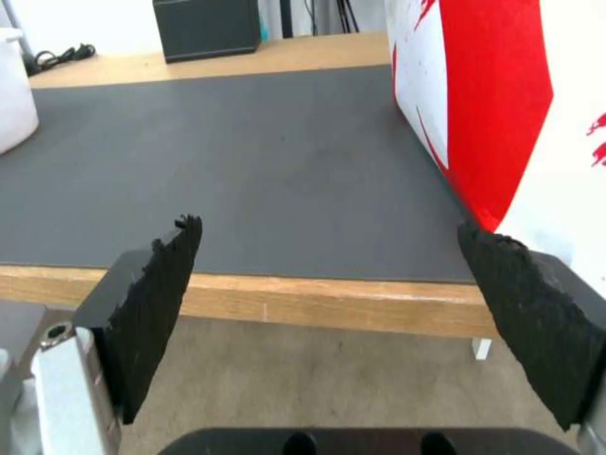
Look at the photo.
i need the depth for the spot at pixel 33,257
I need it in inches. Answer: It's about 10.6 in away.
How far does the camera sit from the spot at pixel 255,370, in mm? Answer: I'd say 1075 mm.
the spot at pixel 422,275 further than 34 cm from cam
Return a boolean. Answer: False
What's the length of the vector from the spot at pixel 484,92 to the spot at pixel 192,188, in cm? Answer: Best guess: 26.2 cm.
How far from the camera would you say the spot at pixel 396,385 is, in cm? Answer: Approximately 100.3 cm.
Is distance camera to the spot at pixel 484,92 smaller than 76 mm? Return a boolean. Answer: False
